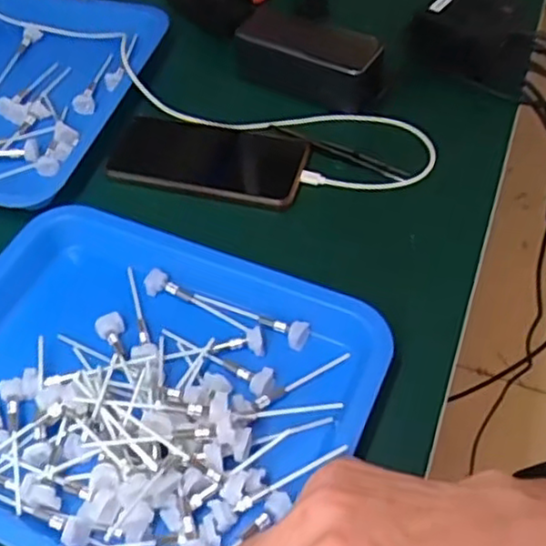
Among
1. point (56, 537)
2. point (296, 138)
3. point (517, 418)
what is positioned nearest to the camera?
point (56, 537)

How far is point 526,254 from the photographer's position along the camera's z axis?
5.189 feet

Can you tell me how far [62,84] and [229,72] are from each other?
0.161m

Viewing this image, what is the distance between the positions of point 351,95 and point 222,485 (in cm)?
36.6

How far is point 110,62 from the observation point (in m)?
0.651

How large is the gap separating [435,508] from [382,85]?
42.4 cm

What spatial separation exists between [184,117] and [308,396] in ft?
0.975

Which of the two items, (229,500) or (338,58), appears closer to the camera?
(229,500)

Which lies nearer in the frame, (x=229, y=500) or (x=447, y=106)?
(x=229, y=500)

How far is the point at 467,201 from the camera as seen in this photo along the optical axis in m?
0.564

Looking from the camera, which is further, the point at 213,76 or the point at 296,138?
the point at 213,76

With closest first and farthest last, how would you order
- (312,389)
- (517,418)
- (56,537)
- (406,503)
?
(406,503) → (56,537) → (312,389) → (517,418)

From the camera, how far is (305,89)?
2.026 feet

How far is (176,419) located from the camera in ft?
1.283

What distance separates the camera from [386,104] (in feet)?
1.951

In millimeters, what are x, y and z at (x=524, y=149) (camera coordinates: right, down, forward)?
(597, -293, 1608)

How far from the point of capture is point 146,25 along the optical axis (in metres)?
0.675

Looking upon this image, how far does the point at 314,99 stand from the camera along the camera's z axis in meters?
0.619

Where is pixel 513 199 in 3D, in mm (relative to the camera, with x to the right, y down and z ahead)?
(595, -181, 1678)

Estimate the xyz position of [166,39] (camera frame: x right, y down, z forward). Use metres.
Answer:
(-0.114, -0.249, 0.713)

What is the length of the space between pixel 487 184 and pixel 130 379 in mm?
338

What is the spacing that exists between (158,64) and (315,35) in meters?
0.192

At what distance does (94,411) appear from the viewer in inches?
15.61
